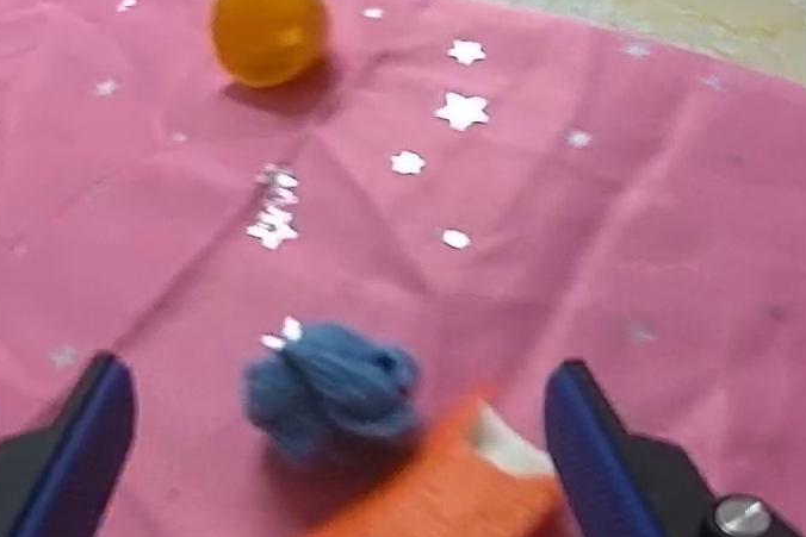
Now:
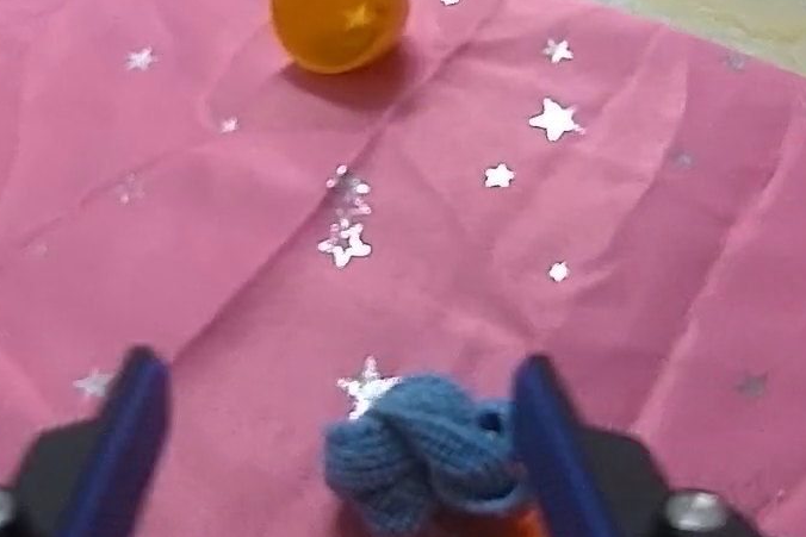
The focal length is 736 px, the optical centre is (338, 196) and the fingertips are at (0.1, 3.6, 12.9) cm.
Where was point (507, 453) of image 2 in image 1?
[392, 386]
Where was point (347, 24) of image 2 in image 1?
[281, 43]
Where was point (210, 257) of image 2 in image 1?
[159, 247]
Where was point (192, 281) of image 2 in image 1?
[144, 267]
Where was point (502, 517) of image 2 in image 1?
[385, 437]
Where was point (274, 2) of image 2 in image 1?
[214, 29]
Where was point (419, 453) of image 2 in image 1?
[309, 381]
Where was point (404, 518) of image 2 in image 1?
[305, 441]
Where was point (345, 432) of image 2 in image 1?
[254, 369]
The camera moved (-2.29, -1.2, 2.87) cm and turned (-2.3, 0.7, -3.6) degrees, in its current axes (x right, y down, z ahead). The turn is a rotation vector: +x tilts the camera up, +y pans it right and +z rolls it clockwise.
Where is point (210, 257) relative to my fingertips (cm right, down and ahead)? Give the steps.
In image 1: (159, 247)
Lens distortion: small
Corrected for the turn = (159, 247) rotated by (2.3, -0.7, 3.6) degrees = (148, 206)
Shift in x = 148 − 210 = -62 px
Pixels from centre = 148 − 338 = -190 px
Depth = (focal length × move right − pixels from centre × move ahead) ÷ shift = (736 × (-2.29) − (-190) × 2.87) ÷ (-62) = (-1685.44 − (-545.3)) ÷ (-62) = -1140.14 ÷ (-62) = 18.4 cm
Right of the camera = (x − centre x) × depth ÷ focal length = (210 − 338) × 18.4 ÷ 736 = -3.2 cm
Down from the camera = (y − centre y) × depth ÷ focal length = (257 − 196) × 18.4 ÷ 736 = 1.5 cm
Offset = (right, down, depth) − fingertips = (-3.2, 1.5, 18.4) − (0.1, 3.6, 12.9) = (-3.3, -2.1, 5.5) cm
Between the fingers? no
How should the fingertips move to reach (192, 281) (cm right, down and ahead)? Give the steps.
In image 1: (144, 267)
Lens distortion: small
Corrected for the turn = (144, 267) rotated by (2.3, -0.7, 3.6) degrees = (132, 225)
Shift in x = 132 − 192 = -60 px
Pixels from centre = 132 − 338 = -206 px
Depth = (focal length × move right − pixels from centre × move ahead) ÷ shift = (736 × (-2.29) − (-206) × 2.87) ÷ (-60) = (-1685.44 − (-591.22)) ÷ (-60) = -1094.22 ÷ (-60) = 18.2 cm
Right of the camera = (x − centre x) × depth ÷ focal length = (192 − 338) × 18.2 ÷ 736 = -3.6 cm
Down from the camera = (y − centre y) × depth ÷ focal length = (281 − 196) × 18.2 ÷ 736 = 2.1 cm
Offset = (right, down, depth) − fingertips = (-3.6, 2.1, 18.2) − (0.1, 3.6, 12.9) = (-3.7, -1.5, 5.3) cm
Between the fingers? no
